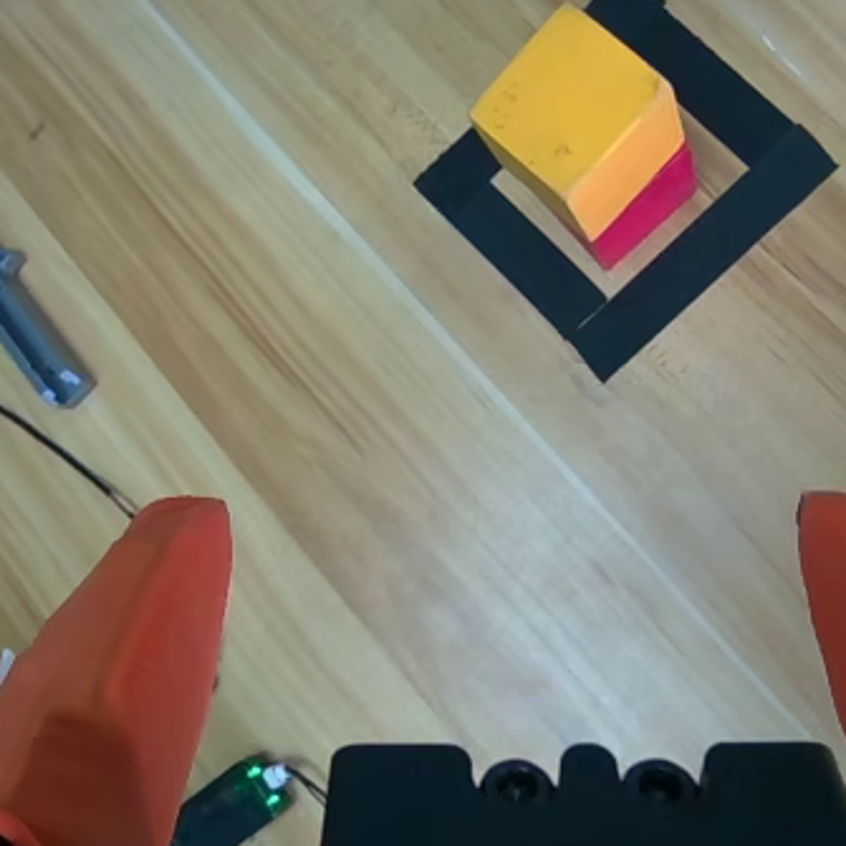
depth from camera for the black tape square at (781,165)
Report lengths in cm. 32.2 cm.
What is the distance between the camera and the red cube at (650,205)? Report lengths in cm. 30.7 cm.
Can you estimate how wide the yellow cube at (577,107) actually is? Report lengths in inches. 2.0 in.
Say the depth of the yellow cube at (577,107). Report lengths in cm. 26.0 cm.
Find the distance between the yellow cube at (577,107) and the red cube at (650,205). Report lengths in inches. 2.2 in.
